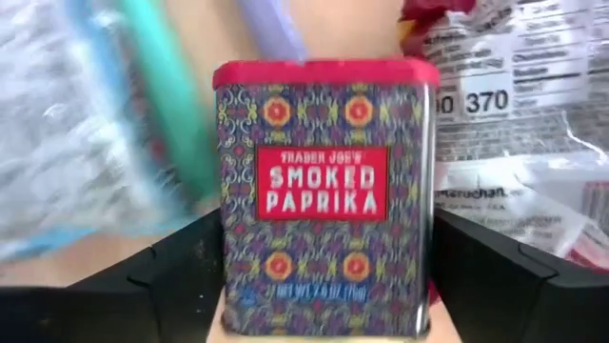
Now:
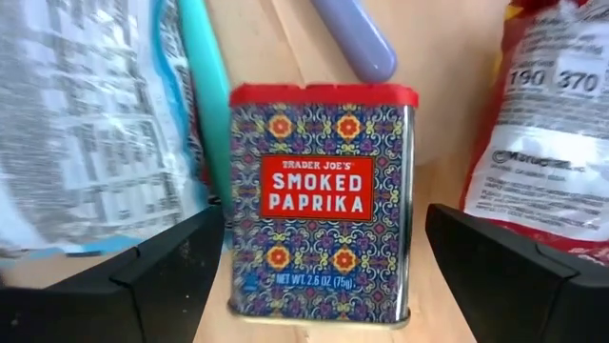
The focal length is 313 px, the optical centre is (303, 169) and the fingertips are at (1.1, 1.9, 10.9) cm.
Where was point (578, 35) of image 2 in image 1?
[473, 51]
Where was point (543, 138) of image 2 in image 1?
[469, 170]
